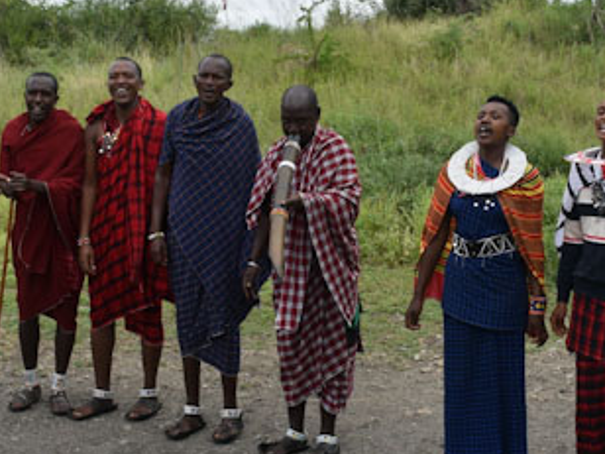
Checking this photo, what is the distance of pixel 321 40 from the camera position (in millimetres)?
14739

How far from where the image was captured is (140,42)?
16715 mm

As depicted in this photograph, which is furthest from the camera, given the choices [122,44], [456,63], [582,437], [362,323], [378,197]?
[122,44]

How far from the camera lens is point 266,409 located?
534 centimetres

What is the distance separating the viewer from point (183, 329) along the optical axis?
15.9 ft

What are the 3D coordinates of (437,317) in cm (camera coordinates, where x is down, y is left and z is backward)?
(69, -104, -723)

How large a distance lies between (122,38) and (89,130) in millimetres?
12347

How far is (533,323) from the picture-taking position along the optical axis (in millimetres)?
3961

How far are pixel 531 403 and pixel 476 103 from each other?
7855mm

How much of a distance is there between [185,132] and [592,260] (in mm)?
2113

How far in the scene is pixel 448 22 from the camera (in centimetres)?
1612

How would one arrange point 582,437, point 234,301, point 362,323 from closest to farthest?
1. point 582,437
2. point 234,301
3. point 362,323

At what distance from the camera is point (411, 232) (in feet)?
29.4

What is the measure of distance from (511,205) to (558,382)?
234 centimetres

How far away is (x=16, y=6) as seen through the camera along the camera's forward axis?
17372 mm

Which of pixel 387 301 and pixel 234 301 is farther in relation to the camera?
pixel 387 301

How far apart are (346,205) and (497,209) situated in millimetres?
769

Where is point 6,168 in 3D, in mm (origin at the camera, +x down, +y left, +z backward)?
(-317, 1562, -5135)

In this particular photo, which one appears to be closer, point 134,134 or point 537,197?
point 537,197

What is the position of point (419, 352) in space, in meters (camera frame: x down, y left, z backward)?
(0.86, -0.80, -6.43)

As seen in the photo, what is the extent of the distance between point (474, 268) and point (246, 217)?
122 centimetres

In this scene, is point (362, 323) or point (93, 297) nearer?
point (93, 297)

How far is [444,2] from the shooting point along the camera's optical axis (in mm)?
19603
